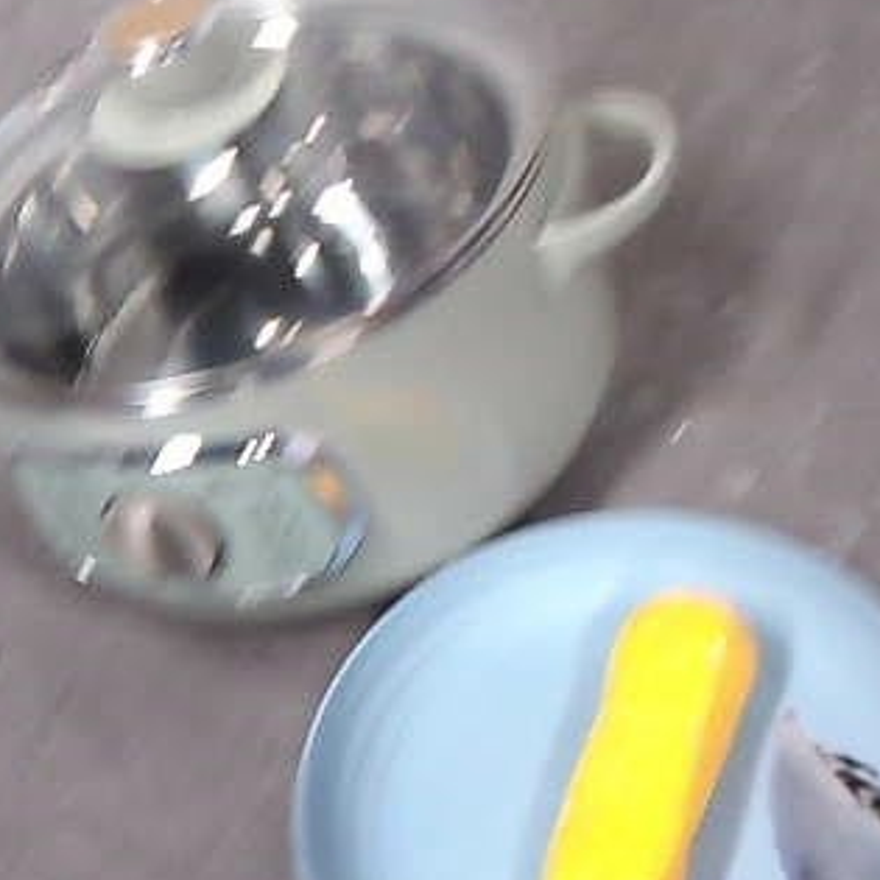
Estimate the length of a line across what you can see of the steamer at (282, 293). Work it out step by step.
True size: about 23.2 cm
Opposite edges: (40, 529), (532, 53)
Apparent size = sqrt((532 - 40)^2 + (529 - 53)^2) = 685 px
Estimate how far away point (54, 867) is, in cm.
44.5
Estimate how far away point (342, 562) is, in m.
0.42
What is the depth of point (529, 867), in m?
0.39
